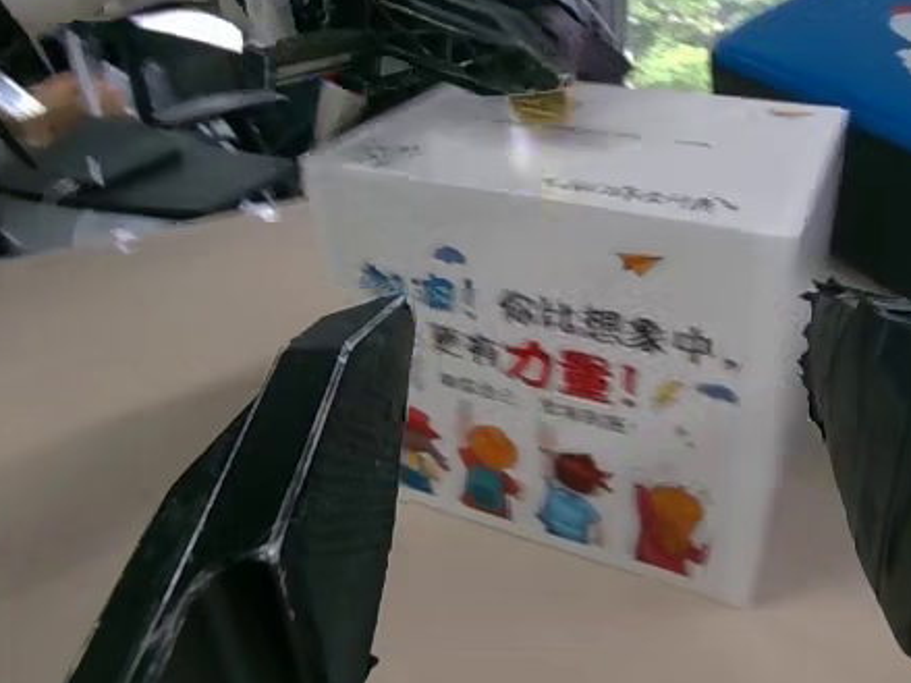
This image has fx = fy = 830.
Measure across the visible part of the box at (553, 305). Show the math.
Physical span ≈ 17.6 cm
Edge pixels: (523, 534), (583, 86)
Span in the image = √((583 − 523)² + (534 − 86)²) = 452 px
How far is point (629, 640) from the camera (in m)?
0.27
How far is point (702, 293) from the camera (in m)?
0.24
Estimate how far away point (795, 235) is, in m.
0.22
